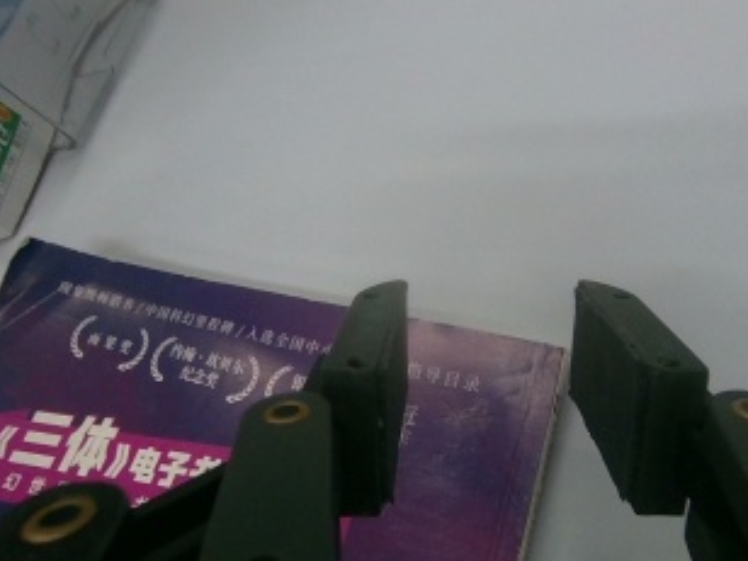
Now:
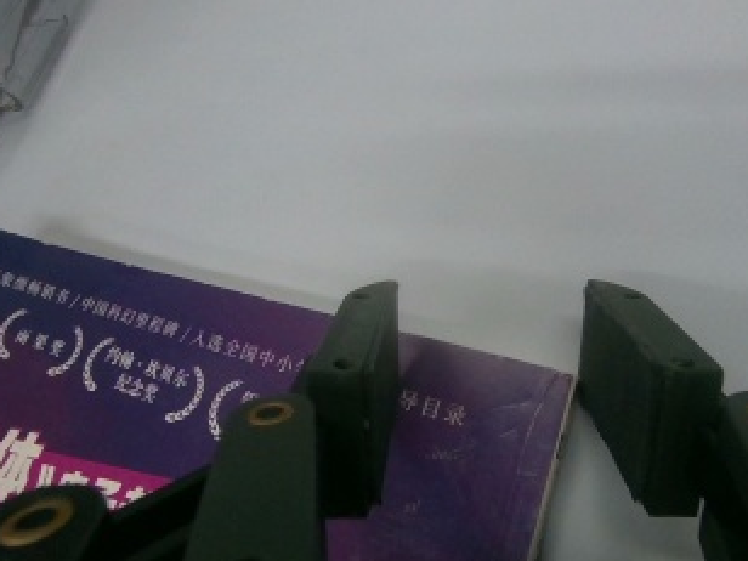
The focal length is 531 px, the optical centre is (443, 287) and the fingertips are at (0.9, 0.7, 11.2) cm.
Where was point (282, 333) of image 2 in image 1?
[326, 327]
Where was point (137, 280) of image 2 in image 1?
[194, 288]
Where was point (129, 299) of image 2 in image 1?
[188, 304]
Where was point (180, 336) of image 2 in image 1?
[236, 332]
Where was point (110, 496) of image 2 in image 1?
[181, 466]
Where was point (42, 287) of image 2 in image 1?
[110, 297]
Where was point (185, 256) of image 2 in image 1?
[231, 269]
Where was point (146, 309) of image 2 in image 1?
[204, 312]
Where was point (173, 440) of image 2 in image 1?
[235, 417]
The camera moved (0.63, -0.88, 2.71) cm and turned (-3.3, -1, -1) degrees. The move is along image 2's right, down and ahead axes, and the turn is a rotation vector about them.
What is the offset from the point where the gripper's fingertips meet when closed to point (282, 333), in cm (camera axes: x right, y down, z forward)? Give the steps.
In image 1: (326, 327)
Lens distortion: small
Without the rotation = (326, 327) rotated by (3.3, 1, 1) degrees = (336, 294)
Parallax in x = 336 - 282 = 54 px
Pixels from centre = 336 - 443 = -107 px
Depth = (focal length * move right - pixels from centre * move ahead) / parallax = (531 * 0.63 - (-107) * 2.71) / 54 = (334.53 - (-289.97)) / 54 = 624.5 / 54 = 11.6 cm
Right of the camera = (x - centre x) * depth / focal length = (282 - 443) * 11.6 / 531 = -3.5 cm
Down from the camera = (y - centre y) * depth / focal length = (333 - 287) * 11.6 / 531 = 1.0 cm
Offset = (right, down, depth) - fingertips = (-3.5, 1.0, 11.6) - (0.9, 0.7, 11.2) = (-4.4, 0.3, 0.4) cm
Would the fingertips close on that exact spot? maybe
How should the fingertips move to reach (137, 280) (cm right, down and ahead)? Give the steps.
In image 1: (194, 288)
Lens distortion: small
Without the rotation = (194, 288) rotated by (3.3, 1, 1) degrees = (205, 253)
Parallax in x = 205 - 137 = 68 px
Pixels from centre = 205 - 443 = -238 px
Depth = (focal length * move right - pixels from centre * move ahead) / parallax = (531 * 0.63 - (-238) * 2.71) / 68 = (334.53 - (-644.98)) / 68 = 979.51 / 68 = 14.4 cm
Right of the camera = (x - centre x) * depth / focal length = (137 - 443) * 14.4 / 531 = -8.3 cm
Down from the camera = (y - centre y) * depth / focal length = (280 - 287) * 14.4 / 531 = -0.2 cm
Offset = (right, down, depth) - fingertips = (-8.3, -0.2, 14.4) - (0.9, 0.7, 11.2) = (-9.2, -0.9, 3.2) cm
Would the fingertips close on that exact spot? no
